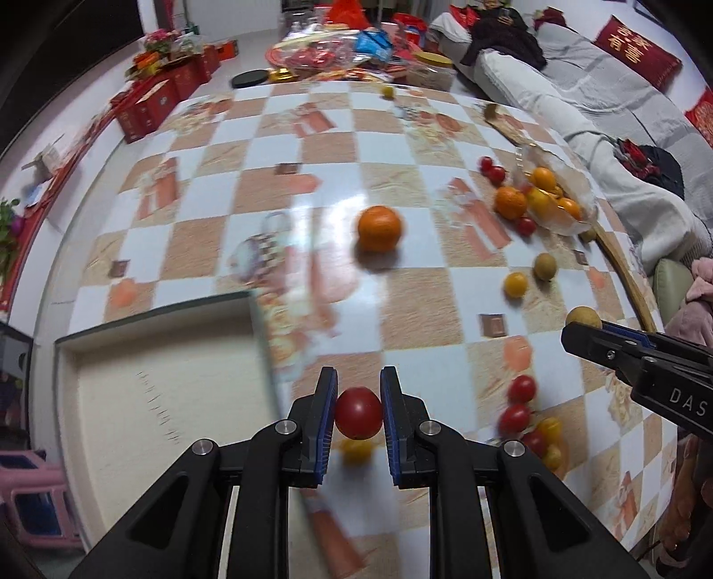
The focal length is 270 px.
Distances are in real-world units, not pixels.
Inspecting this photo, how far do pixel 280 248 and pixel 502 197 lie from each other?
0.720 feet

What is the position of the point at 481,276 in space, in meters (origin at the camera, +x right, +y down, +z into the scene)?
(0.106, -0.024, 0.221)

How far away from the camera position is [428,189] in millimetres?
257

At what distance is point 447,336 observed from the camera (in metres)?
0.198

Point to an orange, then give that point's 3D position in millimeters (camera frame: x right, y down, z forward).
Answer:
[379,228], at (15, -56, 196)

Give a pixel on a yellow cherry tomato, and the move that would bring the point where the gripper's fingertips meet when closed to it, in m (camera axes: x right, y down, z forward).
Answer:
(515,283), offset (0.131, -0.052, 0.072)

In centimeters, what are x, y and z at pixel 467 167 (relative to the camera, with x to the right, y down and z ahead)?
(12.9, -16.3, 28.0)

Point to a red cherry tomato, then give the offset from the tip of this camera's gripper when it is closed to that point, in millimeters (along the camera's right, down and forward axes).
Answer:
[358, 413], offset (0, 9, -27)

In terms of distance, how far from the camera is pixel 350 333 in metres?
0.194

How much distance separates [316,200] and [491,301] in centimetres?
18.0

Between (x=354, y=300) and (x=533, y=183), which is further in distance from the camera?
(x=533, y=183)

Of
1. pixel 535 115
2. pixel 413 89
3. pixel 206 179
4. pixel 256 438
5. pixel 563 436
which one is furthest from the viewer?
pixel 535 115

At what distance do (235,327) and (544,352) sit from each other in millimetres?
252

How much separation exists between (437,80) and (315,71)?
1.138 feet

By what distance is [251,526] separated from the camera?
4.1 cm

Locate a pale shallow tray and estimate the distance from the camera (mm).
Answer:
(156, 392), 156 mm

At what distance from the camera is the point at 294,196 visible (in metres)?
0.241

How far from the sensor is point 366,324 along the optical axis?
0.197m

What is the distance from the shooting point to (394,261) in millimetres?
220

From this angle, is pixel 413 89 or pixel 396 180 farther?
pixel 413 89

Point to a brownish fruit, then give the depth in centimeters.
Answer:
(544, 266), 21.1 centimeters

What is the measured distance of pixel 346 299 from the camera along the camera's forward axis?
204 millimetres

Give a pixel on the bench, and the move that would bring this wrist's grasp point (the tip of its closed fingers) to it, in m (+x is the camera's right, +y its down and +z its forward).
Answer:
(311, 214), offset (-0.042, -0.115, 0.103)
